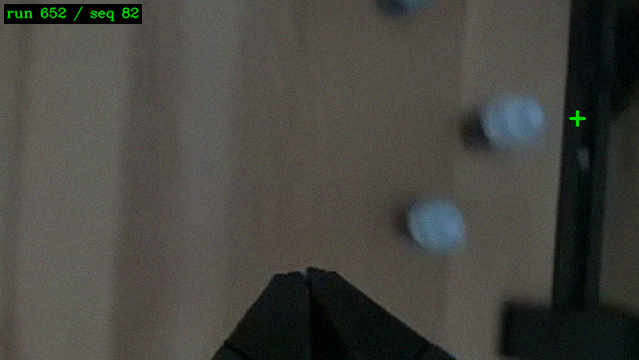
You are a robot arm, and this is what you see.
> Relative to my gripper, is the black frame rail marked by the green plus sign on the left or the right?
right
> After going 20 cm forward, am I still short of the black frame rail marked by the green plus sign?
no
